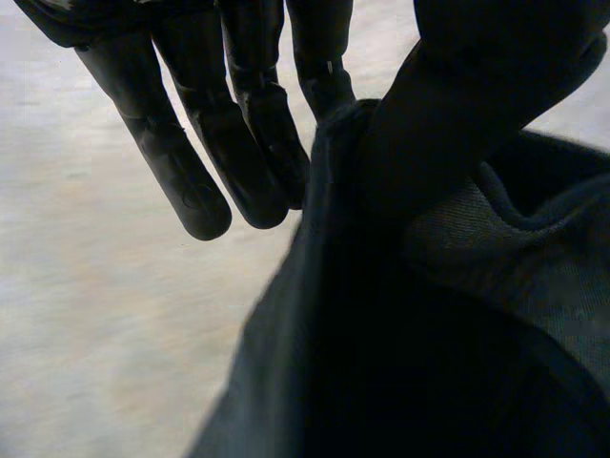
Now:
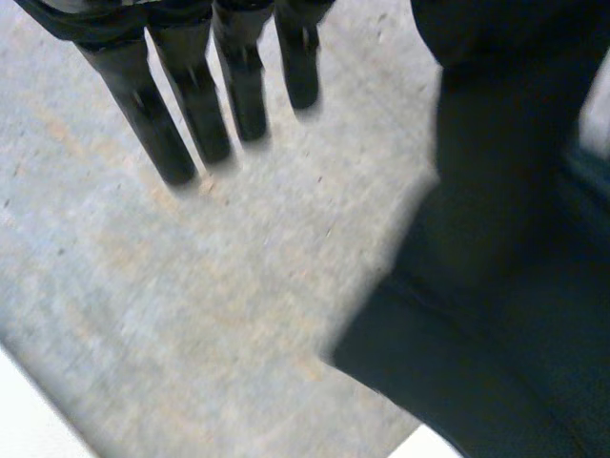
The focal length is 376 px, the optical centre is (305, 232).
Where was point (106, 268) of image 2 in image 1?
[128, 411]
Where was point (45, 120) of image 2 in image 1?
[88, 270]
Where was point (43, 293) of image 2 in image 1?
[67, 435]
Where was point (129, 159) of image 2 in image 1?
[157, 306]
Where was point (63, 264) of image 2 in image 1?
[89, 406]
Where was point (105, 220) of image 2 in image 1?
[131, 364]
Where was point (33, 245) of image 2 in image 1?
[64, 387]
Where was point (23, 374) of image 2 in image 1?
out of view
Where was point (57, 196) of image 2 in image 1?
[91, 339]
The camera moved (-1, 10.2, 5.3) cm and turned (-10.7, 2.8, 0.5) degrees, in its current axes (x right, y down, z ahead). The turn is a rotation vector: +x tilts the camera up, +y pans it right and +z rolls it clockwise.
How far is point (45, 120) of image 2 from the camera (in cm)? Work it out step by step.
Match in image 1: (88, 270)
Lens distortion: small
Without the rotation = (88, 270) rotated by (10.7, -2.8, -0.5) degrees = (63, 202)
Disparity in y = 202 - 120 = 82 px
Pixels from centre = 202 - 232 = -30 px
Depth = (focal length * move down - pixels from centre * move ahead) / disparity = (376 * 10.2 - (-30) * 5.3) / 82 = (3835.2 - (-159)) / 82 = 3994.2 / 82 = 48.7 cm
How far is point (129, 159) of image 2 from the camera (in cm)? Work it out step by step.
Match in image 1: (157, 306)
Lens distortion: small
Without the rotation = (157, 306) rotated by (10.7, -2.8, -0.5) degrees = (139, 237)
Disparity in y = 237 - 159 = 78 px
Pixels from centre = 237 - 232 = 5 px
Depth = (focal length * move down - pixels from centre * move ahead) / disparity = (376 * 10.2 - 5 * 5.3) / 78 = (3835.2 - 26.5) / 78 = 3808.7 / 78 = 48.8 cm
